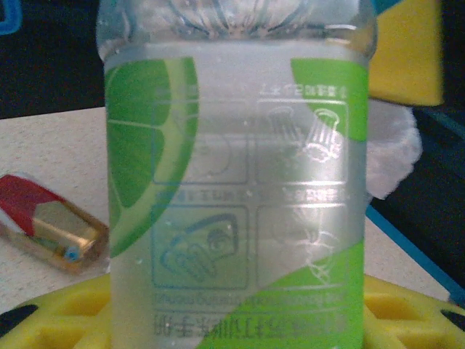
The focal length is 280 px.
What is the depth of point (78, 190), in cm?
42.9
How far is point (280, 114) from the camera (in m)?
0.049
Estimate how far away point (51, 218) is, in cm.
31.8
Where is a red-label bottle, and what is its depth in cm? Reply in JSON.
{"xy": [51, 233], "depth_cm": 31.1}
